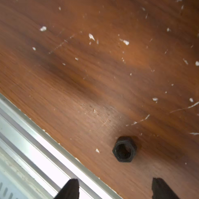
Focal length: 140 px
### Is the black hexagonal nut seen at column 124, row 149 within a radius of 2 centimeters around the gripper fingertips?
No.

